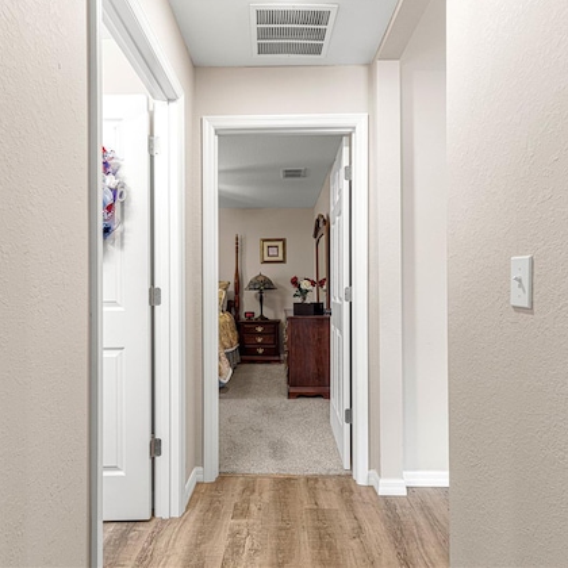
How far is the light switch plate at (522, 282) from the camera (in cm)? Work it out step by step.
Endpoints: (521, 255), (521, 309)
Physical span ≈ 10.7 cm
Span in pixels = 309 - 255 = 54 px
Focal length ≈ 480 px
Distance from the camera = focal length * physical span / span in pixels = 480 * 10.7 / 54 = 95.1 cm
